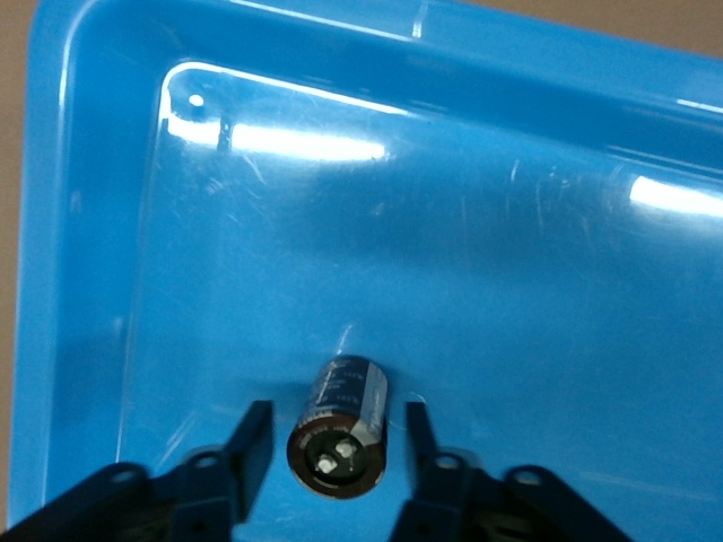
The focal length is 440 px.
- depth reading for the spot at column 663, row 58: 4.3 in
- greater camera distance (the spot at column 268, row 489, the capacitor seen at column 341, row 424): the spot at column 268, row 489
- the spot at column 659, row 500 depth: 6.7 in
- closer one (the spot at column 584, row 143, the spot at column 447, row 69): the spot at column 447, row 69
- the spot at column 299, row 261 distance from lens: 6.4 in
- depth of the spot at column 552, row 210: 5.9 in
- spatial distance the spot at column 584, row 143 to the capacitor seen at column 341, row 424: 4.7 in
